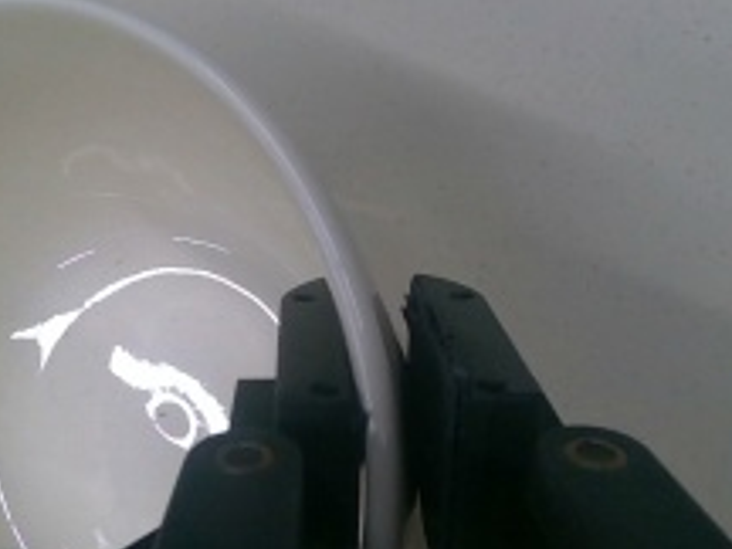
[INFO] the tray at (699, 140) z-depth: 12.3cm
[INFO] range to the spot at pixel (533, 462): 7.2cm
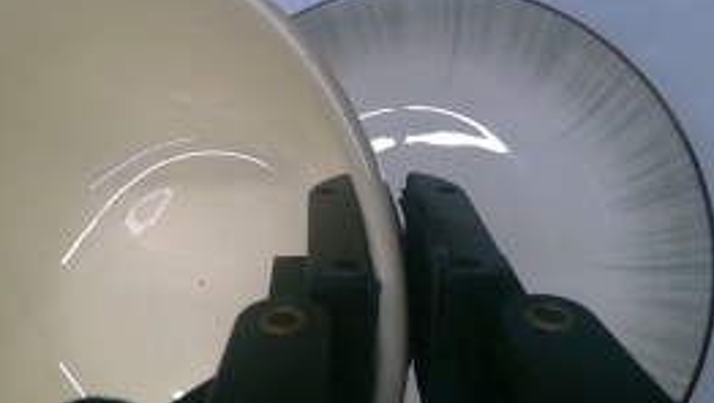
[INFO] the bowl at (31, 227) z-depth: 14.9cm
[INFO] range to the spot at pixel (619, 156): 18.9cm
